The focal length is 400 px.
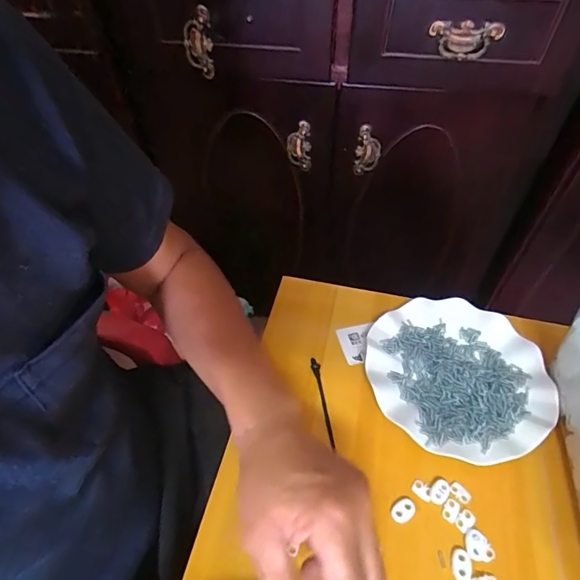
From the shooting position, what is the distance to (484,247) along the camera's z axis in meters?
0.73

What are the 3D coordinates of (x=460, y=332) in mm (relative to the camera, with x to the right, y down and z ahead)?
(196, 49, 465)

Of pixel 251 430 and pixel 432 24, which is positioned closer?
pixel 251 430

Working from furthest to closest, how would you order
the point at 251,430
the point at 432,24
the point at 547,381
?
the point at 432,24
the point at 547,381
the point at 251,430

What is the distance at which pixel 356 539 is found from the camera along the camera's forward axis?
240 mm

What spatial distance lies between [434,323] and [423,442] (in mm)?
147

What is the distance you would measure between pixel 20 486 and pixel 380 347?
0.33m

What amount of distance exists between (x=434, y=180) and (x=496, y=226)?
141 mm

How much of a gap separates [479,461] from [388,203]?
474 mm

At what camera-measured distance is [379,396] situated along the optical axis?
403 mm

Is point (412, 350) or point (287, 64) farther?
point (287, 64)

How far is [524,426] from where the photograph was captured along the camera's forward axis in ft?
1.26

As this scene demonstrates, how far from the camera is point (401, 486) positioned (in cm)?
36.8

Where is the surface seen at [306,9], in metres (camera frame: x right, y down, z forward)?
(0.021, -0.358, 0.516)

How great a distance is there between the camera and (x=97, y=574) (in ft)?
1.01

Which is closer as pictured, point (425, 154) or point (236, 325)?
point (236, 325)

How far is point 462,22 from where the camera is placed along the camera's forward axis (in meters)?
0.49

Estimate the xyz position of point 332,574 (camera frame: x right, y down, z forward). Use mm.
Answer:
(24, 163, 231)

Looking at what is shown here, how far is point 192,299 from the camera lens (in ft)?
1.25

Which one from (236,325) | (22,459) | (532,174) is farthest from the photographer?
(532,174)

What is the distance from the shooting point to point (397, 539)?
13.38 inches

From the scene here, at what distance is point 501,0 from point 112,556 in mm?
693

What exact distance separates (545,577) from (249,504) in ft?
0.85
